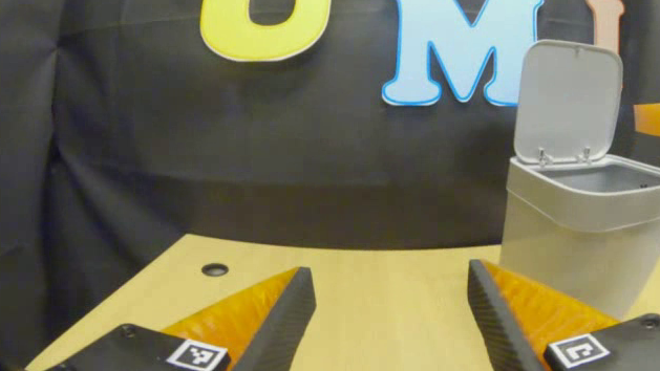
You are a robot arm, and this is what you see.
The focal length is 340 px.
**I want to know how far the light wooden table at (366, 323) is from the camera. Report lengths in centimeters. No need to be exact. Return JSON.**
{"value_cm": 51}

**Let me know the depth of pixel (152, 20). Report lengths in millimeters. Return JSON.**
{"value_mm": 591}

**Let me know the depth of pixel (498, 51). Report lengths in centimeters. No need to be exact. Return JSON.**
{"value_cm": 54}

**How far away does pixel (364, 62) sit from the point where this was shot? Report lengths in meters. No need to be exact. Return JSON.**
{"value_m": 0.59}

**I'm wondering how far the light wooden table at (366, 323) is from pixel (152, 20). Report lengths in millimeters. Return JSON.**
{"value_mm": 800}

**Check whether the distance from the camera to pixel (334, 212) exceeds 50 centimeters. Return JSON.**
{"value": true}

